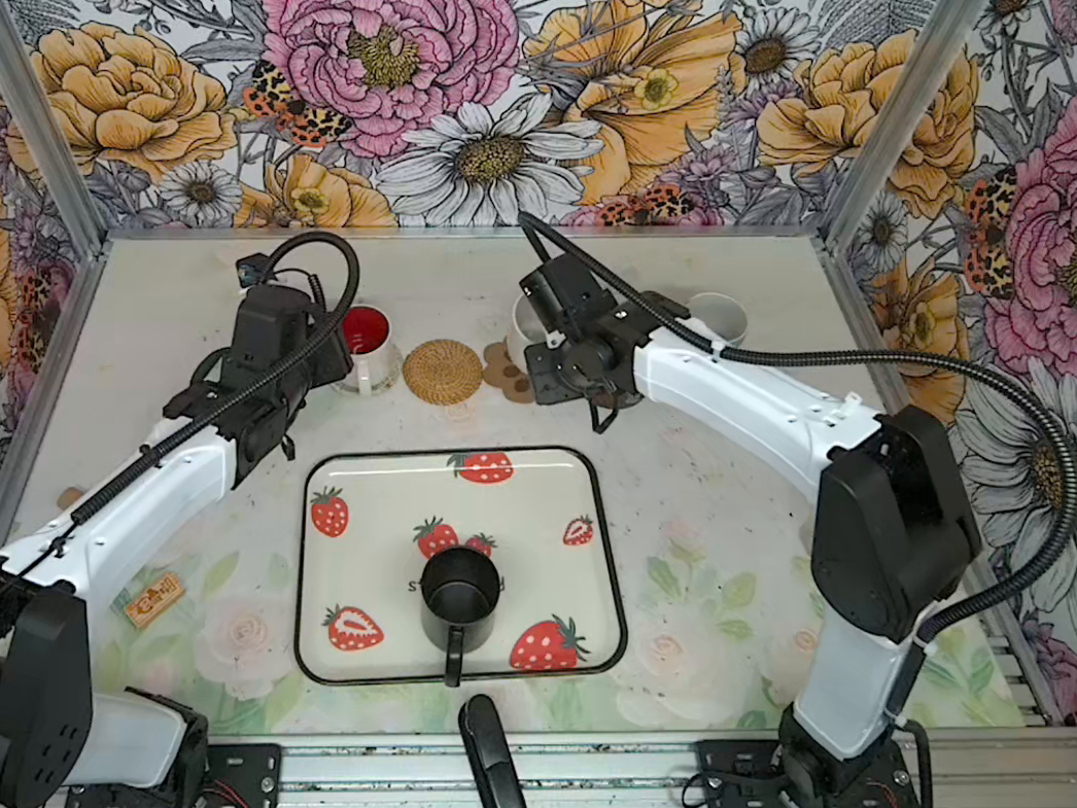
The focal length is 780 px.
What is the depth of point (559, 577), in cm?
88.2
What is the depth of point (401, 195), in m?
1.240
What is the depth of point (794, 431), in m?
0.528
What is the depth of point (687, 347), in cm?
61.0
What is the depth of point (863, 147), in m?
1.168
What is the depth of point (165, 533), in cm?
54.5
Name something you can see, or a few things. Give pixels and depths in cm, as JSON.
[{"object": "tan wicker coaster", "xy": [444, 373], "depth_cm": 107.0}, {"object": "red mug", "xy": [373, 351], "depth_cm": 99.2}, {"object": "black stapler", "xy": [496, 773], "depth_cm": 71.6}, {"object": "black mug", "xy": [459, 588], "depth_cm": 86.7}, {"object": "small wooden block", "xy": [153, 590], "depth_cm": 86.3}, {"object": "strawberry print serving tray", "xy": [371, 520], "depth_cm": 93.1}]
